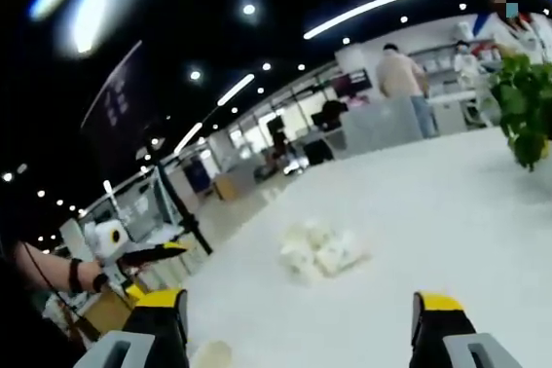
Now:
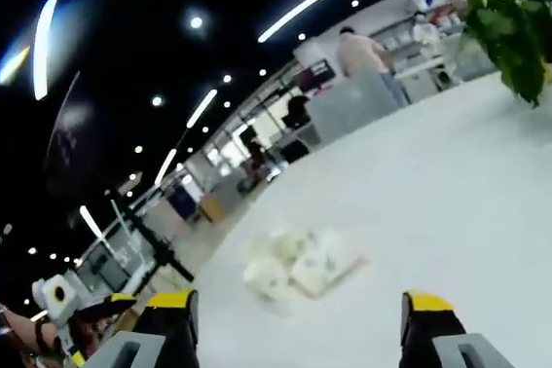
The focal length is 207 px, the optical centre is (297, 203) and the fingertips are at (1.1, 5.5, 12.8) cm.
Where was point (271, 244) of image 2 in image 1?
[306, 232]
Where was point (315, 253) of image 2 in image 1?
[336, 245]
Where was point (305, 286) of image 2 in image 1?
[326, 267]
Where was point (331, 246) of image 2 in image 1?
[348, 241]
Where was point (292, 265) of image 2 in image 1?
[318, 250]
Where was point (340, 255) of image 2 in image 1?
[353, 249]
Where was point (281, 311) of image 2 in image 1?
[303, 282]
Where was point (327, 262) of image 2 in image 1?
[343, 252]
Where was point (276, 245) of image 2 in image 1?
[308, 234]
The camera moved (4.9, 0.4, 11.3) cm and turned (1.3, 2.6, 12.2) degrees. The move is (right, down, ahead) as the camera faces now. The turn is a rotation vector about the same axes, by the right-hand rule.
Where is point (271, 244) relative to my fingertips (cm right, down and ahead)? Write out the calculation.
Match in image 1: (306, 232)
Lens distortion: small
Corrected for the turn = (306, 232) rotated by (-1.3, -2.6, -12.2) degrees = (303, 235)
Shift in x = 303 − 271 = 32 px
Pixels from centre = 303 − 297 = 6 px
Depth = (focal length × move right − pixels from centre × move ahead) ÷ shift = (207 × 4.9 − 6 × 11.3) ÷ 32 = (1014.3 − 67.8) ÷ 32 = 946.5 ÷ 32 = 29.6 cm
Right of the camera ≈ -3.8 cm
Down from the camera ≈ 6.0 cm
From the fingertips = (right, down, depth) − fingertips = (-3.8, 6.0, 29.6) − (1.1, 5.5, 12.8) = (-4.9, 0.5, 16.8) cm
Between the fingers? no
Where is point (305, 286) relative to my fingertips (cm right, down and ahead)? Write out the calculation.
Match in image 1: (326, 267)
Lens distortion: small
Corrected for the turn = (326, 267) rotated by (-1.3, -2.6, -12.2) degrees = (330, 265)
Shift in x = 330 − 305 = 25 px
Pixels from centre = 330 − 297 = 33 px
Depth = (focal length × move right − pixels from centre × move ahead) ÷ shift = (207 × 4.9 − 33 × 11.3) ÷ 25 = (1014.3 − 372.9) ÷ 25 = 641.4 ÷ 25 = 25.7 cm
Right of the camera ≈ 1.0 cm
Down from the camera ≈ 11.0 cm
From the fingertips = (right, down, depth) − fingertips = (1.0, 11.0, 25.7) − (1.1, 5.5, 12.8) = (-0.1, 5.5, 12.9) cm
Between the fingers? no
